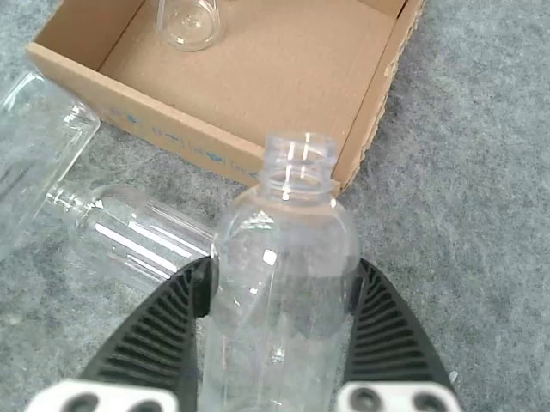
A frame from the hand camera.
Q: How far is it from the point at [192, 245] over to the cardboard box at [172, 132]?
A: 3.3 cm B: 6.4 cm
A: B
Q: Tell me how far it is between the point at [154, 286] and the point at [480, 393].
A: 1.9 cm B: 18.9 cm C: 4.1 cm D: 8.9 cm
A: B
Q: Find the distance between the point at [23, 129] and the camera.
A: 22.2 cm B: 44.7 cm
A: A
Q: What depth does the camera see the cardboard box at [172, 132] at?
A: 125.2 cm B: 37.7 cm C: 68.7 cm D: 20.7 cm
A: D
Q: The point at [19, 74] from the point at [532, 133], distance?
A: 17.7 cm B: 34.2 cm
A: B
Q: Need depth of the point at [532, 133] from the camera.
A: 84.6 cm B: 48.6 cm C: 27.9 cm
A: C
